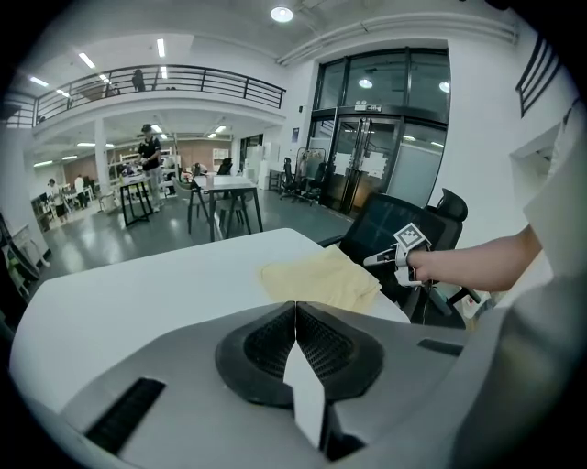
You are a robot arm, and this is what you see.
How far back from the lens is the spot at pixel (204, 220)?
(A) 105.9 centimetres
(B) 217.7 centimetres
B
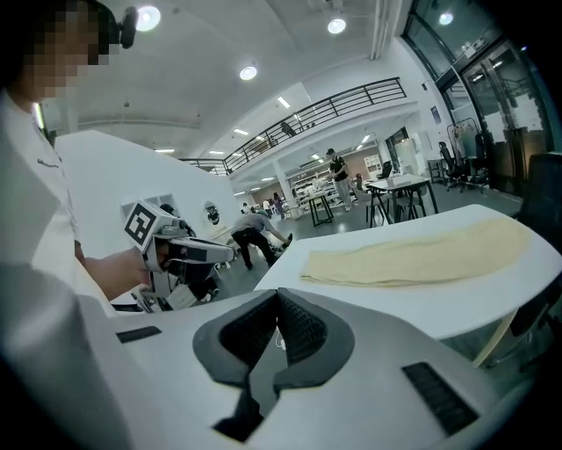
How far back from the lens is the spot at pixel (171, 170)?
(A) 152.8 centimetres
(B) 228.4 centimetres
B
